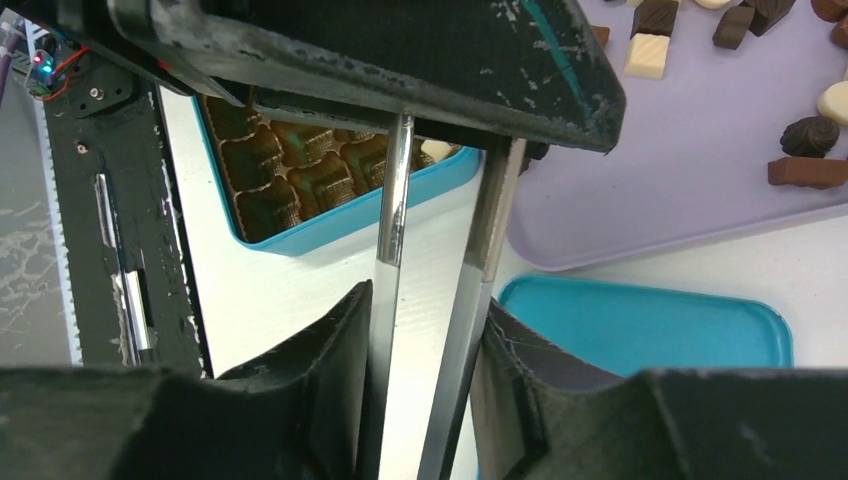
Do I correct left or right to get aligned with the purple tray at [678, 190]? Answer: Right.
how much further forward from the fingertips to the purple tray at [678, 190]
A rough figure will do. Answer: 0.13 m.
